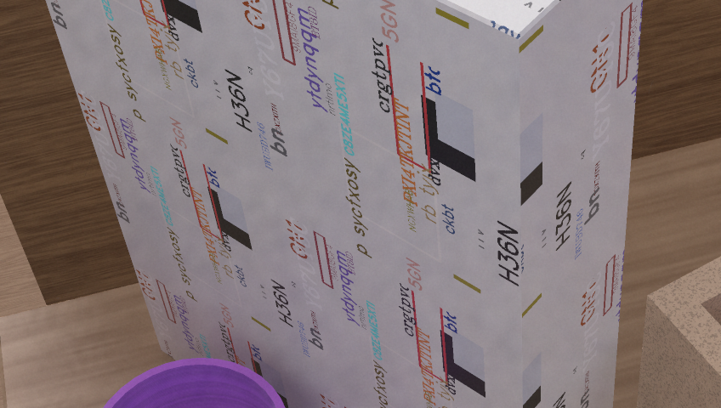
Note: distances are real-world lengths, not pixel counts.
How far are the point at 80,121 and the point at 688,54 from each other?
1.214 ft

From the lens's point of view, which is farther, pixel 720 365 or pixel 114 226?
pixel 114 226

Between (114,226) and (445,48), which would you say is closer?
(445,48)

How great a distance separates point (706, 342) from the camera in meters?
0.464

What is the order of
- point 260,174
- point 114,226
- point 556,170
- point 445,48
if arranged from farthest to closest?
1. point 114,226
2. point 260,174
3. point 556,170
4. point 445,48

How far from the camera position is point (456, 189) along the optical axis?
38.3 centimetres

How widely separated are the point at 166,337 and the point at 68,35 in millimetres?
173

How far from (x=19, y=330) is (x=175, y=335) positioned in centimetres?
8.5

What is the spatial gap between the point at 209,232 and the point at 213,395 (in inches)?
2.77

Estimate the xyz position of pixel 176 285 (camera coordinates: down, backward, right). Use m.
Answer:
(0.032, -0.567, -0.072)

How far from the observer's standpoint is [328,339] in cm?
50.2

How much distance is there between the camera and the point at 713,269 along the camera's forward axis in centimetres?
48.3

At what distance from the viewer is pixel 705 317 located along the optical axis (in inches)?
18.52

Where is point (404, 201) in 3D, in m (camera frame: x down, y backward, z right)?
(-0.001, -0.405, 0.012)

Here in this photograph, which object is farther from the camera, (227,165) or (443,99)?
(227,165)

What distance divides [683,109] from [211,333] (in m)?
0.453

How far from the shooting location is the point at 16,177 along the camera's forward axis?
82.6cm

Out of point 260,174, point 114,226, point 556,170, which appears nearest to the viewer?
point 556,170

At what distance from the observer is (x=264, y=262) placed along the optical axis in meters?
0.496

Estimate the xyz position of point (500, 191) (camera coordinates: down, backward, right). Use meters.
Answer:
(-0.003, -0.369, 0.036)

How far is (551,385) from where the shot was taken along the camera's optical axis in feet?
1.468

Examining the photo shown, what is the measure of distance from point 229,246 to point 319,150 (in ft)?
0.327

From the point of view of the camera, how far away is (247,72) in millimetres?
419
